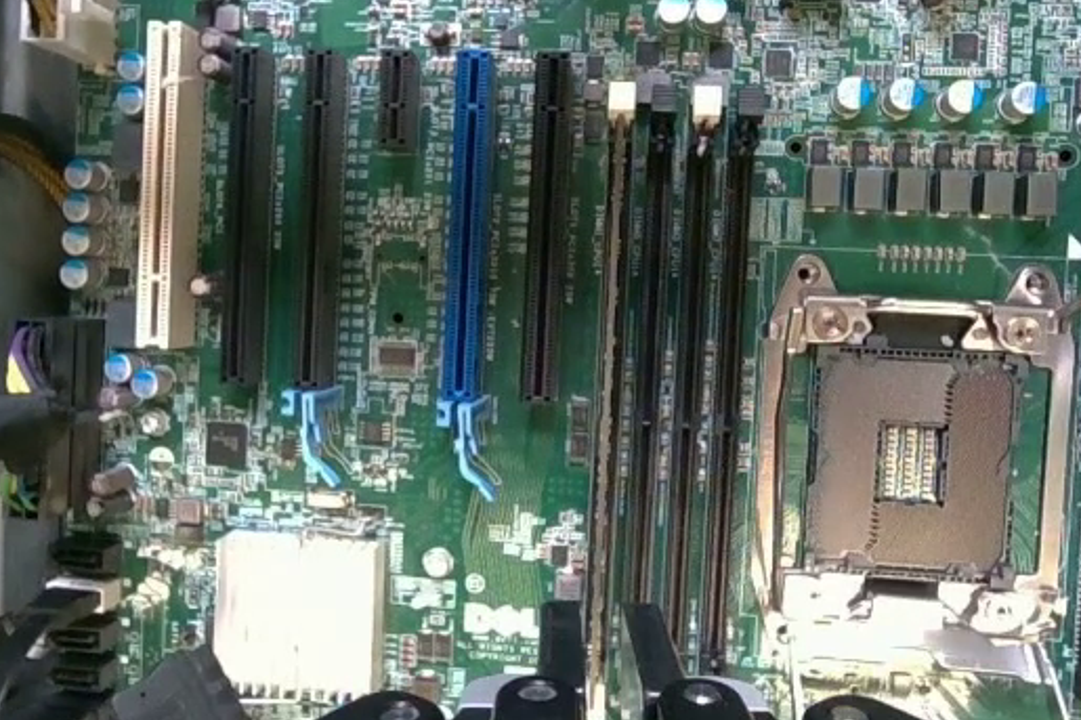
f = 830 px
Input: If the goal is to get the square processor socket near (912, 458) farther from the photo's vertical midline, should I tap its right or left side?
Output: left
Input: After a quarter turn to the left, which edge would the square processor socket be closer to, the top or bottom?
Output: top
